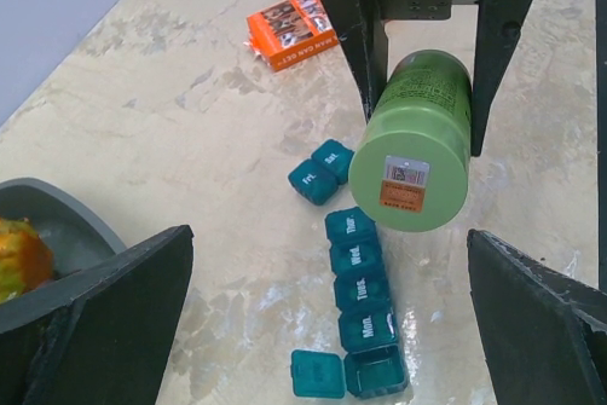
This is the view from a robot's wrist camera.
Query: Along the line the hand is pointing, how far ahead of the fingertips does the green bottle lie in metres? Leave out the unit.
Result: 0.05
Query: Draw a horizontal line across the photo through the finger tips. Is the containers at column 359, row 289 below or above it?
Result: below
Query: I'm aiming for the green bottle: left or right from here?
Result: right
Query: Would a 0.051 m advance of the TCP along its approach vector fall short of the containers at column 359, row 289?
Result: yes
